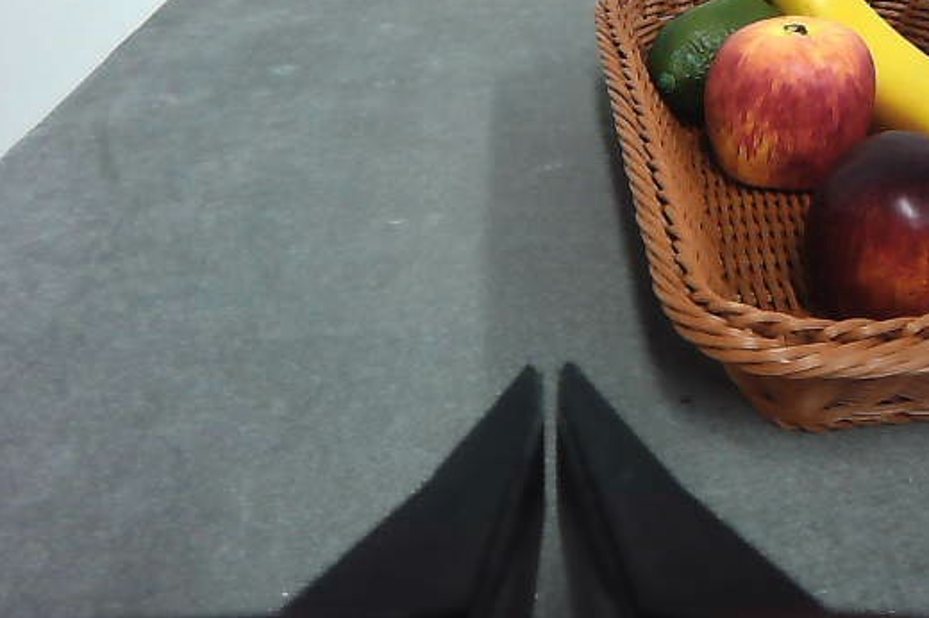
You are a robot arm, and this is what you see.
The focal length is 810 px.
Suppose the yellow banana leans over sideways onto the green fruit at pixel (686, 45). Which side of the yellow banana should be propped, left or right, camera's view? -> left
What sign is the green fruit at pixel (686, 45)'s horizontal offset from centre if leftward counts as positive, negative or positive? -> negative
Measuring sideways from the red-yellow apple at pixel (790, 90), which edge of the frame, left or right, could a ruler reach in the shortest distance? -> right
